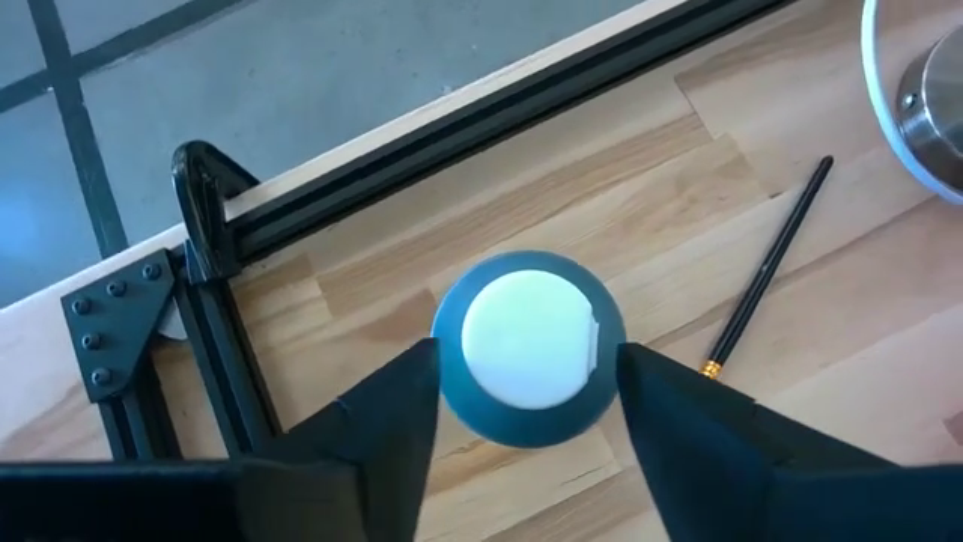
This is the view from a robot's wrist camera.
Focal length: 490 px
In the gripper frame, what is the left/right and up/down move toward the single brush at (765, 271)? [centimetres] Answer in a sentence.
To center the single brush at (765, 271) on the tool axis, the gripper moves 13.3 cm to the right and 2.8 cm down.
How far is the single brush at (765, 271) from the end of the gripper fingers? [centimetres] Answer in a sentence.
The straight-line distance between the gripper tips and the single brush at (765, 271) is 19.4 cm.
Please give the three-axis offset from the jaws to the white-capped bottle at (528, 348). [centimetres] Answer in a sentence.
The displacement from the fingertips to the white-capped bottle at (528, 348) in the end-effector frame is 0.1 cm to the left, 0.7 cm up and 0.8 cm back.
